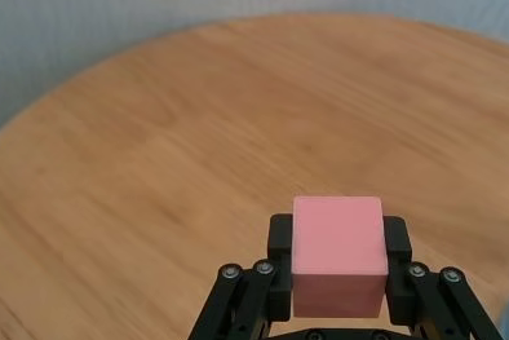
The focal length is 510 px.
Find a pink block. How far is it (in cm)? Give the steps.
Position in the image: (339, 242)
Endpoints: (339, 197), (339, 317)
Apparent span = 317 - 197 = 120 px
Actual span ≈ 3.9 cm
Distance from the camera = focal length · actual span / apparent span = 510 · 3.9 / 120 = 16.6 cm
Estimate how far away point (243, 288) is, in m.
0.142
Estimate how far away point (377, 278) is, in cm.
15.5
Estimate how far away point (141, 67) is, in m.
0.439
